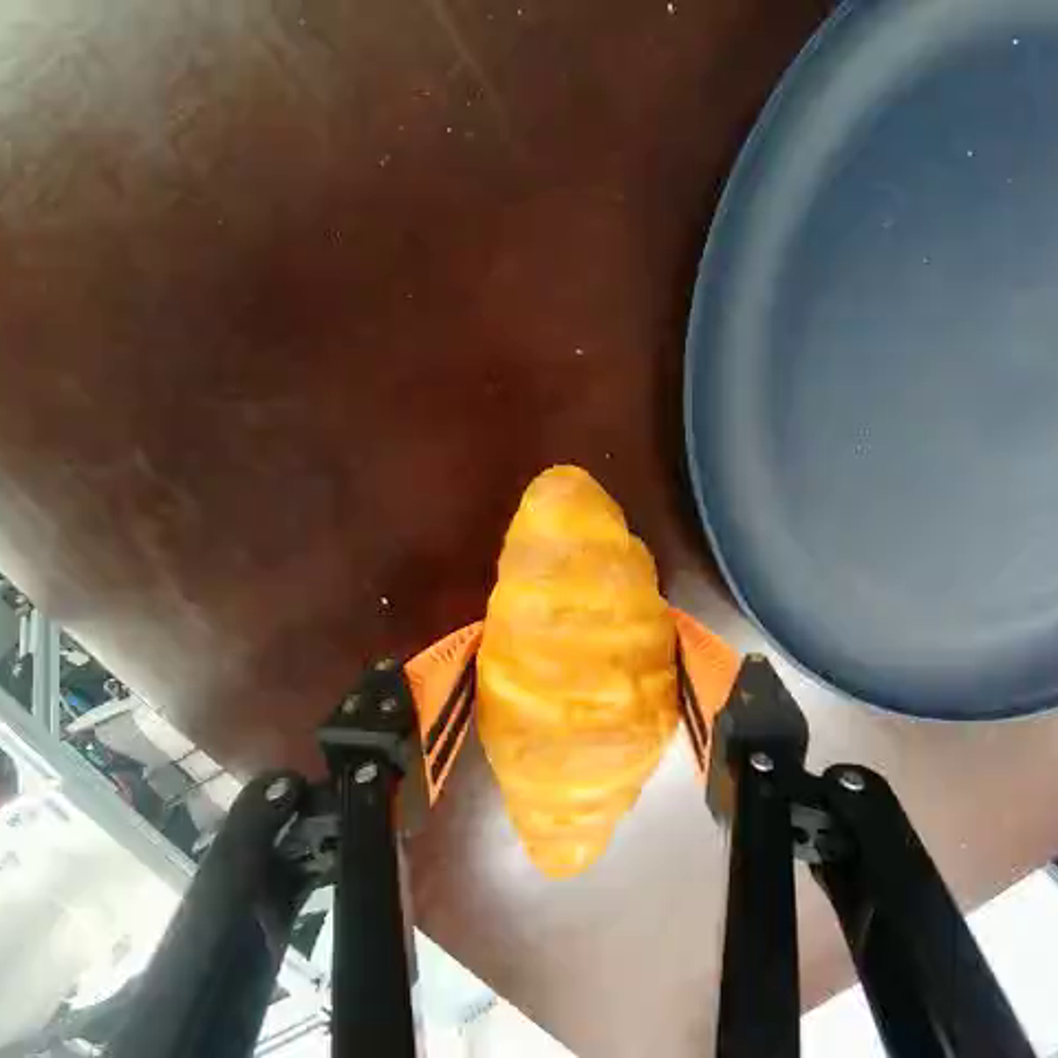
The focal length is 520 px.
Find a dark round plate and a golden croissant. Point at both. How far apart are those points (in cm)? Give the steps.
Dark round plate: pixel (973, 417), depth ≈ 18.5 cm
Golden croissant: pixel (576, 715), depth ≈ 14.8 cm
Gap across the image ≈ 17.0 cm
Depth gap = 18.5 - 14.8 = 3.7 cm
Total distance = √(gap across the image² + depth gap²) = √(17.0² + 3.7²) = 17.4 cm
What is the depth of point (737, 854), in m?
0.103
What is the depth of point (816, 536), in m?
0.189
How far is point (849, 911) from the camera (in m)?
0.111
